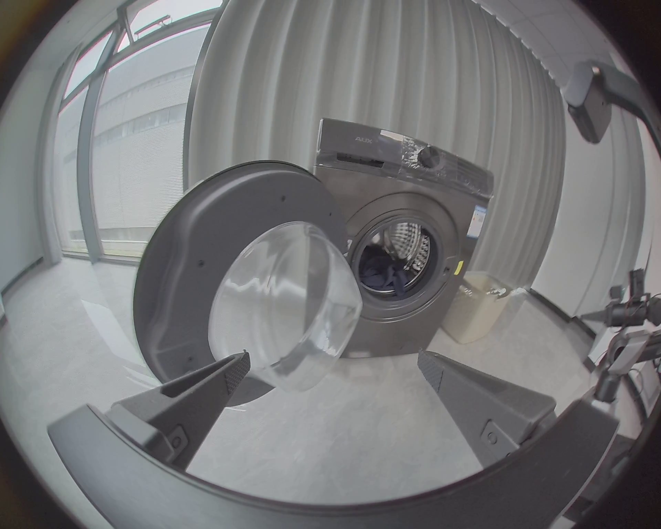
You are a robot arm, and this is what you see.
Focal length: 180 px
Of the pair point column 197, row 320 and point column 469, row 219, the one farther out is point column 469, row 219.
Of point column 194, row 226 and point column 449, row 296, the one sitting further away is point column 449, row 296.
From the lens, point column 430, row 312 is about 25 in away.
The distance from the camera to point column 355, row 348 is 27 in.
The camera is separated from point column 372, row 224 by 19 in.
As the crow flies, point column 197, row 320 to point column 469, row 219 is 28 in.
